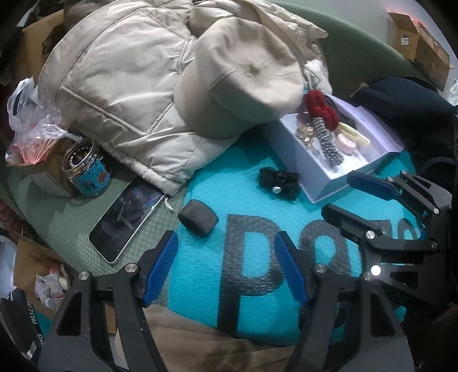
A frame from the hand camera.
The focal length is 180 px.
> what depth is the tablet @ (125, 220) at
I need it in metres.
0.224 metres
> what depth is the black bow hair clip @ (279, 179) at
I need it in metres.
0.243 metres
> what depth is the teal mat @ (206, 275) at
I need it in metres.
0.187 metres
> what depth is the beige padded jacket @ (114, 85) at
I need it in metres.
0.197 metres
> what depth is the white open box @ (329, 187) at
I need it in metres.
0.222 metres
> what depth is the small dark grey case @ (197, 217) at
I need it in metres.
0.187 metres
